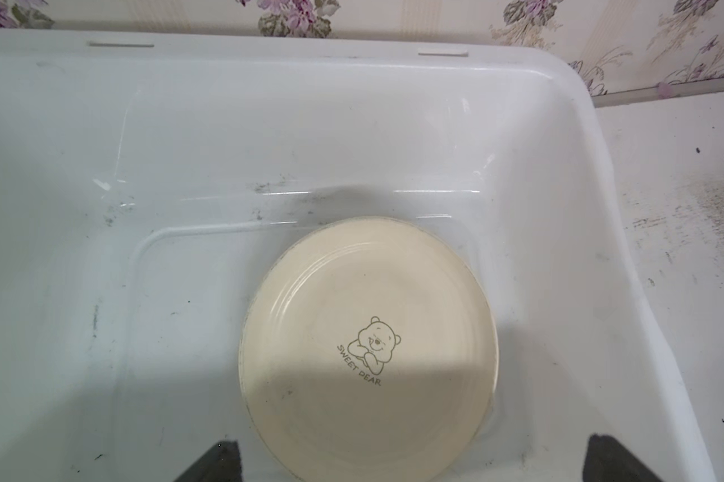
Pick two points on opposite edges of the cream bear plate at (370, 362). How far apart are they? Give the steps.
Real size ≈ 16.6 cm
Edges: (274, 264), (461, 451)
Apparent size = √((461 − 274)² + (451 − 264)²) = 264 px
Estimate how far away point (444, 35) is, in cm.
38.2
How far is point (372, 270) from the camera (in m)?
0.278
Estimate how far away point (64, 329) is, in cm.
29.0
